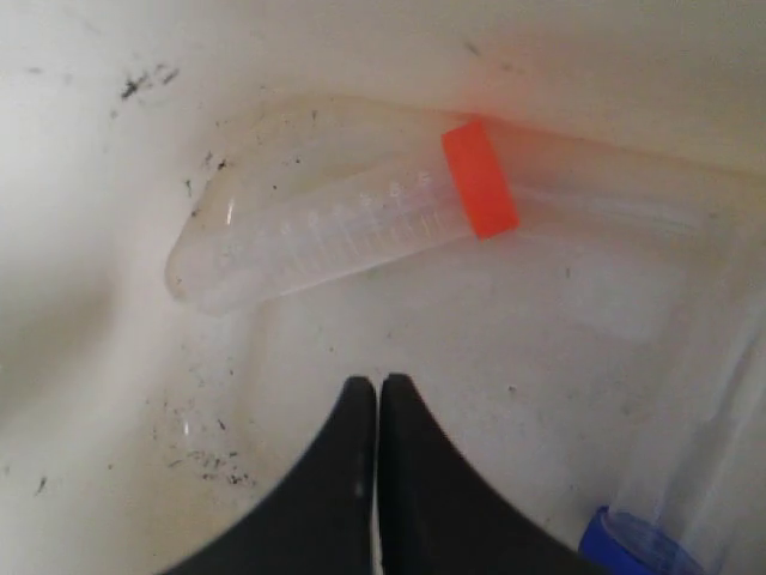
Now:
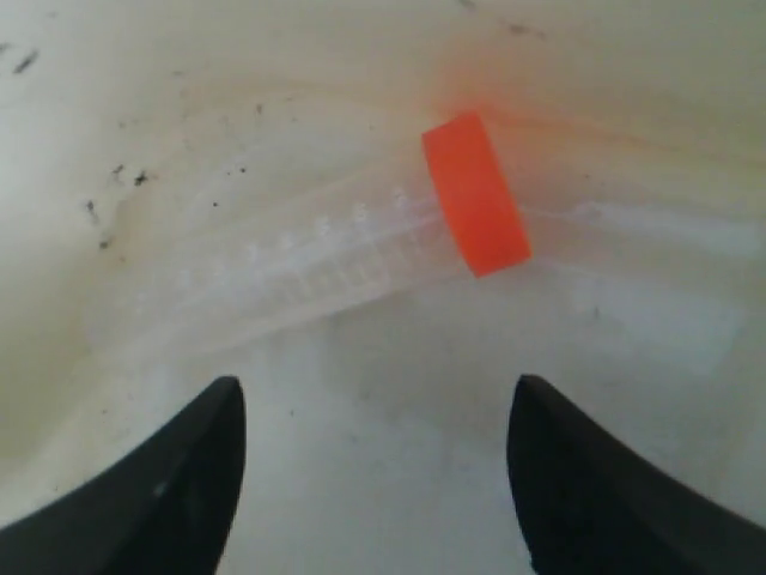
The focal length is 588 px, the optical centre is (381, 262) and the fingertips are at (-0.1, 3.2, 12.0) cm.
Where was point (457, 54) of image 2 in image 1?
[466, 79]
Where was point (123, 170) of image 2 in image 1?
[212, 158]
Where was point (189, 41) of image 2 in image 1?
[271, 64]
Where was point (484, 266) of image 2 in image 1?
[485, 232]
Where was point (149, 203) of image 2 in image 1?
[226, 183]
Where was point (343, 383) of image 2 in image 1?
[375, 324]
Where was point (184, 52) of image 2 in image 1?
[266, 71]
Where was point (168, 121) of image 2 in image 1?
[248, 122]
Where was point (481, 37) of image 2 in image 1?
[483, 69]
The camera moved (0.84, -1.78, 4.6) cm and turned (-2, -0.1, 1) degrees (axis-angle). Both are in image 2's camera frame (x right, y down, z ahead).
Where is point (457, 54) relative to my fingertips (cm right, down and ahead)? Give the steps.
Same point in image 1: (466, 79)
Lens distortion: small
With the camera's turn undone = (466, 79) rotated by (2, 0.1, -1) degrees = (465, 55)
Shift in x = 465 - 457 = 8 px, too small to triangulate
Depth by eye ≈ 13.5 cm
Right of the camera = (x - centre x) × depth / focal length = (457 - 381) × 13.5 / 588 = 1.7 cm
Down from the camera = (y - centre y) × depth / focal length = (54 - 262) × 13.5 / 588 = -4.8 cm
From the fingertips = (right, down, depth) - fingertips = (1.7, -4.8, 13.5) - (-0.1, 3.2, 12.0) = (1.8, -8.0, 1.5) cm
Between the fingers? no
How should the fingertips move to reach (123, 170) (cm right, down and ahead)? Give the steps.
Same point in image 1: (212, 158)
Lens distortion: small
With the camera's turn undone = (212, 158) rotated by (2, 0.1, -1) degrees = (210, 140)
Shift in x = 210 - 123 = 87 px
Pixels from centre = 210 - 381 = -171 px
Depth = (focal length × move right - pixels from centre × move ahead) / shift = (588 × 0.84 - (-171) × 4.6) / 87 = (493.92 - (-786.6)) / 87 = 1280.52 / 87 = 14.7 cm
Right of the camera = (x - centre x) × depth / focal length = (123 - 381) × 14.7 / 588 = -6.5 cm
Down from the camera = (y - centre y) × depth / focal length = (170 - 262) × 14.7 / 588 = -2.3 cm
From the fingertips = (right, down, depth) - fingertips = (-6.5, -2.3, 14.7) - (-0.1, 3.2, 12.0) = (-6.4, -5.5, 2.7) cm
Between the fingers? no
